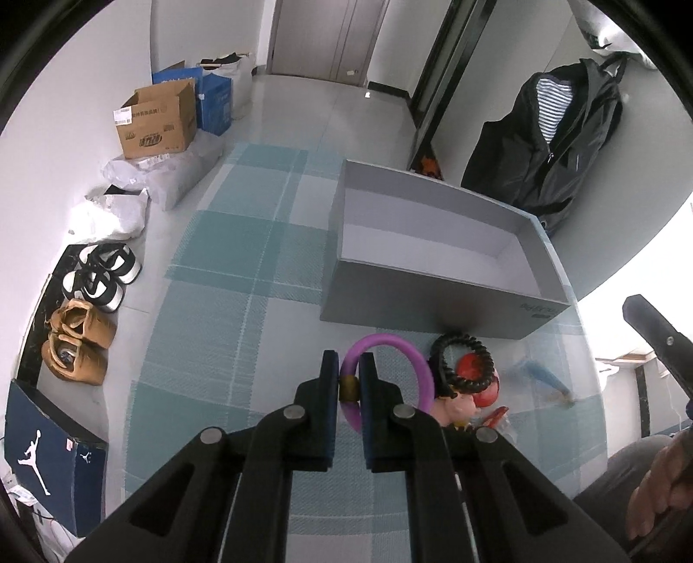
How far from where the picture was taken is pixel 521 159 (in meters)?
0.340

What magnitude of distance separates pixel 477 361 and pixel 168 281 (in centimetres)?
22.8

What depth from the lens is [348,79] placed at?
1.690 metres

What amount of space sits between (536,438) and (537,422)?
0.014 metres

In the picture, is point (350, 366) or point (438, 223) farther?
point (438, 223)

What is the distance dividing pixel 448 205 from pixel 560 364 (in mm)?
195

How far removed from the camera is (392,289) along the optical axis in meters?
0.140

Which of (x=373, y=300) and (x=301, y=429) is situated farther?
(x=373, y=300)

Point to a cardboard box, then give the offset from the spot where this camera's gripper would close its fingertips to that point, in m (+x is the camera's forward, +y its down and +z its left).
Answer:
(156, 121), offset (0.415, -0.584, 0.599)

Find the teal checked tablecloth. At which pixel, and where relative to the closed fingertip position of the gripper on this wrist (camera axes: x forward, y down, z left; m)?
[243,277], offset (0.045, -0.047, 0.071)

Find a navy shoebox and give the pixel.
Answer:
(48, 455)

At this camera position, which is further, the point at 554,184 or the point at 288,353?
the point at 554,184

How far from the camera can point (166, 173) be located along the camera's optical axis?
0.635 m

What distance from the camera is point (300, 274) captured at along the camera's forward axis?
0.188 m

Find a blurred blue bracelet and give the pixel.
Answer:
(542, 379)

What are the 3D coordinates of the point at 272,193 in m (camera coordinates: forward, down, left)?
(0.226, -0.094, 0.067)

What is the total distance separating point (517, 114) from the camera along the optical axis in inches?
10.86

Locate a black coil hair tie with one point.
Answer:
(459,364)

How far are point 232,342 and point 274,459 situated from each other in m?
0.107

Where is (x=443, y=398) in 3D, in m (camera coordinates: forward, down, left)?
(0.149, 0.063, -0.060)

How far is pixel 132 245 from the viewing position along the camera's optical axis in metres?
0.608

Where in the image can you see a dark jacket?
(559, 130)

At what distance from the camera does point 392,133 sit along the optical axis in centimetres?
130.0
